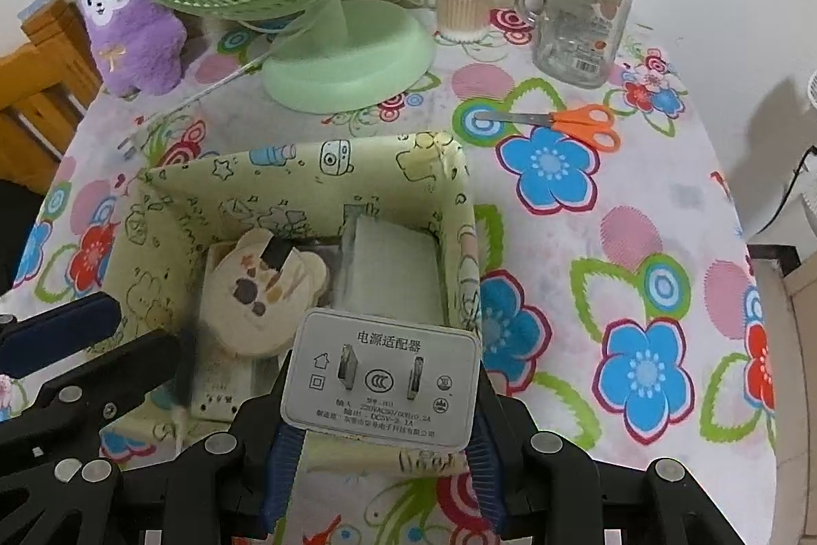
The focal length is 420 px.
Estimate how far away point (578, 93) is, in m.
0.346
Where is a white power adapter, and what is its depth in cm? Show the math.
Location: (375, 379)
Edge pixels: (290, 366), (475, 395)
Span in pixels = √((475 - 290)² + (395 - 366)²) = 187 px
True span ≈ 4.0 cm
Depth = focal length · true span / span in pixels = 420 · 4.0 / 187 = 9.0 cm
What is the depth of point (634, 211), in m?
0.287
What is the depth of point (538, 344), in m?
0.256
